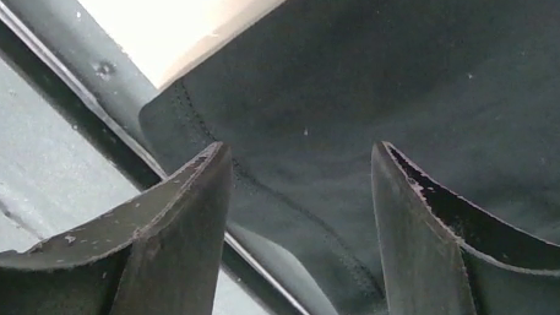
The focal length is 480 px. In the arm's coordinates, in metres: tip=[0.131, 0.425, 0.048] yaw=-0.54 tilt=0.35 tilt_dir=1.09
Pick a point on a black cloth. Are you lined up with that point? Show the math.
Black cloth: pixel (515, 36)
Going straight down, the gripper lands at: (303, 103)
Offset right in the image ~ 0.071 m
Offset up in the image ~ 0.027 m
Image right, in the arm's axes = (cos(yaw), sin(yaw)) = (cos(-0.54), sin(-0.54)) = (0.858, -0.514)
Image up, in the arm's axes = (-sin(yaw), cos(yaw)) = (0.514, 0.858)
Move = offset right * image right + offset up * image up = 0.071 * (0.858, -0.514) + 0.027 * (0.514, 0.858) = (0.075, -0.013) m
New position = tip + move = (0.131, 0.425) + (0.075, -0.013) = (0.206, 0.412) m
Distance to move = sqrt(0.075**2 + (-0.013)**2) = 0.076 m
Lined up (within 0.02 m)? 0.076 >= 0.02, so no
